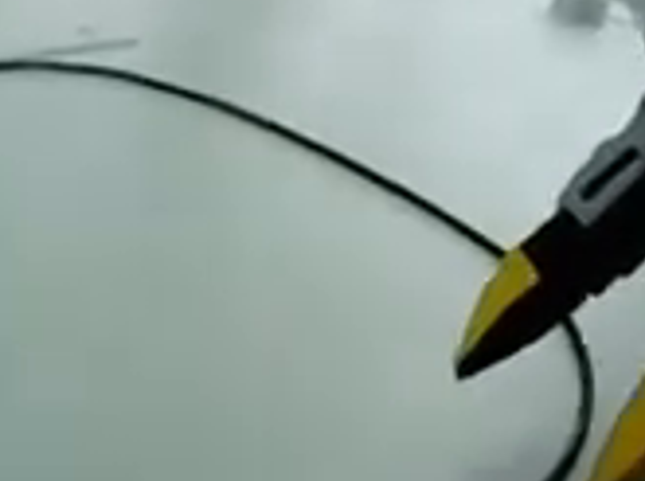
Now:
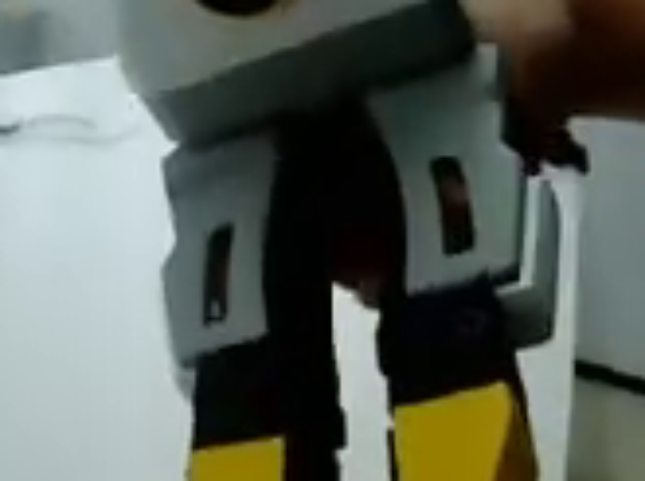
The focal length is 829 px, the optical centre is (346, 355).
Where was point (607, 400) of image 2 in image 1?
out of view
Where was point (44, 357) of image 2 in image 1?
[408, 105]
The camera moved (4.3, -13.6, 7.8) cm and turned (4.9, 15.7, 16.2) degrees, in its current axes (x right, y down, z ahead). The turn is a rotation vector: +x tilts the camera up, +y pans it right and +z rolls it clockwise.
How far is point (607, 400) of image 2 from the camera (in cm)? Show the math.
In image 1: out of view, so can't triangulate
Depth ≈ 254.8 cm
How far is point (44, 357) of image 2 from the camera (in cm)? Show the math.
In image 1: (408, 105)
Lens distortion: too large to triangulate
Depth ≈ 60.2 cm
